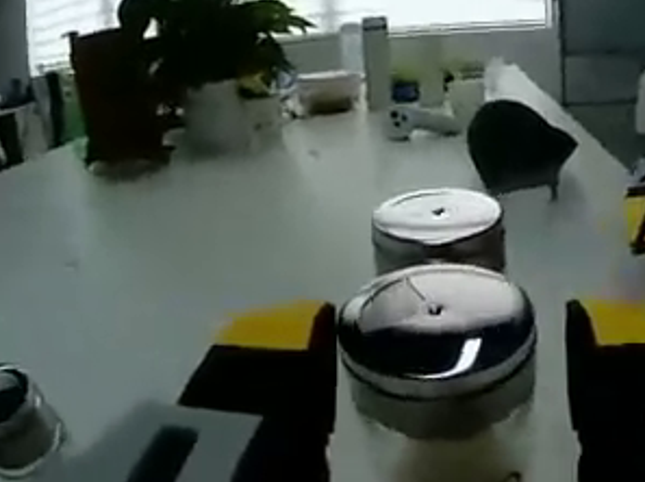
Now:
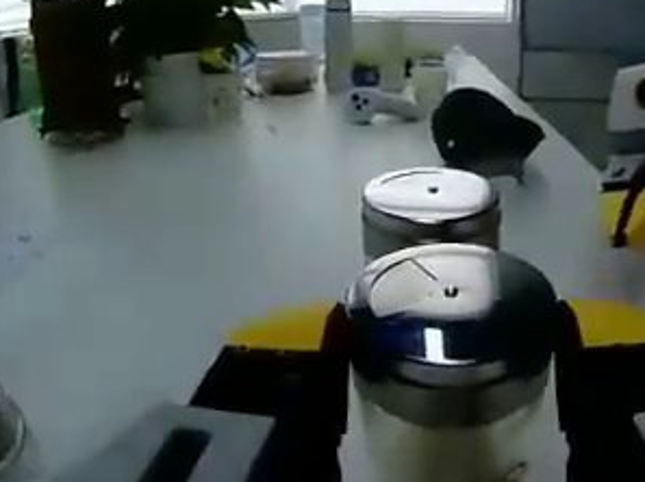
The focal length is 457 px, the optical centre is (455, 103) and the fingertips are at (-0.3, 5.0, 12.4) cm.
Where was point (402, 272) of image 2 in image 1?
[394, 292]
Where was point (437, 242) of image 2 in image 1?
[438, 261]
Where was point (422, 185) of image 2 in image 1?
[429, 207]
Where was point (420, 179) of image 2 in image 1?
[428, 200]
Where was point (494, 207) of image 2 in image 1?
[497, 226]
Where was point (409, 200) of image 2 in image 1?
[415, 222]
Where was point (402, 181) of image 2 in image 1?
[412, 203]
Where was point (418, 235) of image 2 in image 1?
[424, 254]
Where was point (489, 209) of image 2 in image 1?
[492, 228]
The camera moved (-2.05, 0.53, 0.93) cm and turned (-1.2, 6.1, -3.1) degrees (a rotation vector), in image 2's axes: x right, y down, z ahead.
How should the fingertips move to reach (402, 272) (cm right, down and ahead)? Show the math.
Same point in image 1: (394, 292)
Lens distortion: significant, but it mostly cancels in the depth
Without the rotation = (394, 292) rotated by (1.2, -6.1, 3.1) degrees = (334, 280)
Parallax in x = 334 - 402 = -68 px
Pixels from centre = 334 - 455 = -121 px
Depth = (focal length * move right - pixels from centre * move ahead) / parallax = (457 * (-2.05) - (-121) * 0.93) / (-68) = (-936.85 - (-112.53)) / (-68) = -824.32 / (-68) = 12.1 cm
Right of the camera ~ -1.5 cm
Down from the camera ~ 4.7 cm
Offset = (right, down, depth) - fingertips = (-1.5, 4.7, 12.1) - (-0.3, 5.0, 12.4) = (-1.2, -0.3, -0.3) cm
Between the fingers? yes
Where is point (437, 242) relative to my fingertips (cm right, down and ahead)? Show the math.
Same point in image 1: (438, 261)
Lens distortion: small
Without the rotation = (438, 261) rotated by (1.2, -6.1, 3.1) degrees = (381, 250)
Parallax in x = 381 - 437 = -56 px
Pixels from centre = 381 - 455 = -74 px
Depth = (focal length * move right - pixels from centre * move ahead) / parallax = (457 * (-2.05) - (-74) * 0.93) / (-56) = (-936.85 - (-68.82)) / (-56) = -868.03 / (-56) = 15.5 cm
Right of the camera ~ -0.6 cm
Down from the camera ~ 4.9 cm
Offset = (right, down, depth) - fingertips = (-0.6, 4.9, 15.5) - (-0.3, 5.0, 12.4) = (-0.3, -0.1, 3.1) cm
Between the fingers? no
